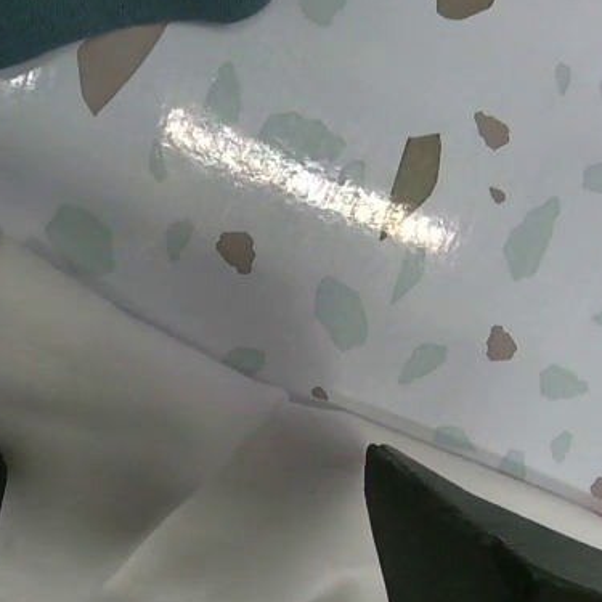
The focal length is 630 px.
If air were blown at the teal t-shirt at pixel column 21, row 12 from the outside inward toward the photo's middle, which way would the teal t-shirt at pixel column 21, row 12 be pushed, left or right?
right

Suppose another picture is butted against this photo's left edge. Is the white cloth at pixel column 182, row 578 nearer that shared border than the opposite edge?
yes

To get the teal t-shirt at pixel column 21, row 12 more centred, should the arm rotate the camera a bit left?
yes

